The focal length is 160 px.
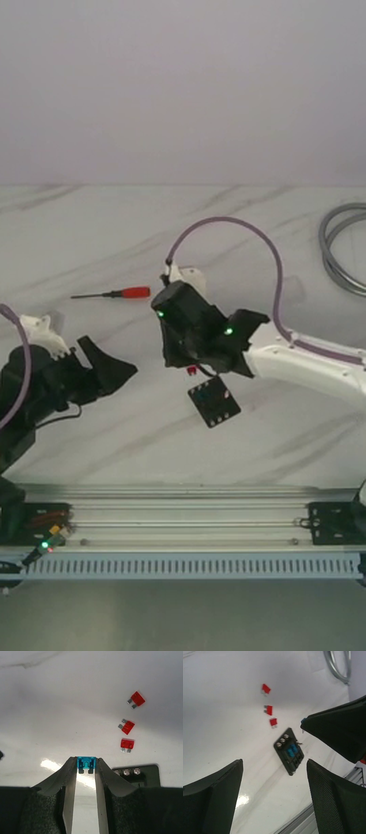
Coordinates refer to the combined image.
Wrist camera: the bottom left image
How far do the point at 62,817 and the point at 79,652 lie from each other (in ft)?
0.759

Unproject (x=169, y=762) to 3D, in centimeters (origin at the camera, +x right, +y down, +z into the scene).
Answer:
(11.3, 2.9, 22.7)

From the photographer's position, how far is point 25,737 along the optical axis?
26.7 cm

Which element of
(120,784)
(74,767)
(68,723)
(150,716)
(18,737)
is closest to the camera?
(120,784)

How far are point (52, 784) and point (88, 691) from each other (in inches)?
7.15

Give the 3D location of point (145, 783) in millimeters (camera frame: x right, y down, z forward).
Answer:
(81, 61, 232)

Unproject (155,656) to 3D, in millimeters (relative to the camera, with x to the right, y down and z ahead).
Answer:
(86, -114, 207)

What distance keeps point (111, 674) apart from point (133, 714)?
65 millimetres

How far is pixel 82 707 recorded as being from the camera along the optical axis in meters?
0.238

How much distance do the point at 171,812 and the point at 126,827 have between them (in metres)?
0.017

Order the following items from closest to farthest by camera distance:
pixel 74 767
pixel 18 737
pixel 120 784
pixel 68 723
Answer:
1. pixel 120 784
2. pixel 74 767
3. pixel 68 723
4. pixel 18 737

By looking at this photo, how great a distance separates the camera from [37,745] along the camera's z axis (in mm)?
265

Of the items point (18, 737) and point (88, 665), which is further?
point (18, 737)

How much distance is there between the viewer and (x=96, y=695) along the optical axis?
231 millimetres

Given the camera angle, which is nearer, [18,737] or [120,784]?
[120,784]

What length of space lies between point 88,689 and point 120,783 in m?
0.180

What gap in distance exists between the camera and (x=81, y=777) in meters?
0.259

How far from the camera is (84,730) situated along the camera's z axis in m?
0.244

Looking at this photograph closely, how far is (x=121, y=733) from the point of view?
0.234m

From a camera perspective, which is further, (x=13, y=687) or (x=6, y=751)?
(x=6, y=751)

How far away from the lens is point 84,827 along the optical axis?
274 mm

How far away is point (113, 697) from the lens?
0.745 feet

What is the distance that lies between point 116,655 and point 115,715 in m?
0.082
